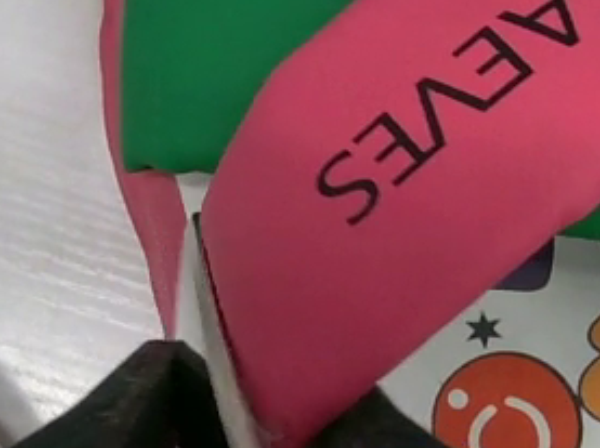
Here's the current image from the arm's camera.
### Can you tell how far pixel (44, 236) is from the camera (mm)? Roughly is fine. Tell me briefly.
The camera sees pixel (44, 236) at a depth of 180 mm.

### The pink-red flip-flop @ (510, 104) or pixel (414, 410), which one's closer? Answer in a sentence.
In the comparison between pixel (414, 410) and the pink-red flip-flop @ (510, 104), the closer to the camera is the pink-red flip-flop @ (510, 104).

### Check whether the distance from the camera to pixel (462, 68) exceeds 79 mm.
yep

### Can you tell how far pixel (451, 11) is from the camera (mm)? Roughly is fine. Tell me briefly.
The depth at pixel (451, 11) is 110 mm.

